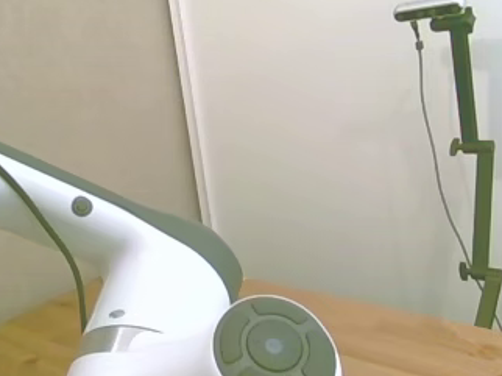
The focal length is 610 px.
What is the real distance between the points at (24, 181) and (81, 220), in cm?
4.7
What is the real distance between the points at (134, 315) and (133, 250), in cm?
5.6
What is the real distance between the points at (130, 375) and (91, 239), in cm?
11.1
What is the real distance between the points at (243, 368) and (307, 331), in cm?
4.5
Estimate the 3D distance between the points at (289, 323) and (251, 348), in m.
0.03
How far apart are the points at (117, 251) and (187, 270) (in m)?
0.06
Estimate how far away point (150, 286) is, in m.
0.41
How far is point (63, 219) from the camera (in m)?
0.41
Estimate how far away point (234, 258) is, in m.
0.45
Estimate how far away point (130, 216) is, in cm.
43.3
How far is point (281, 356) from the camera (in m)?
0.33
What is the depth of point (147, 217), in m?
0.44
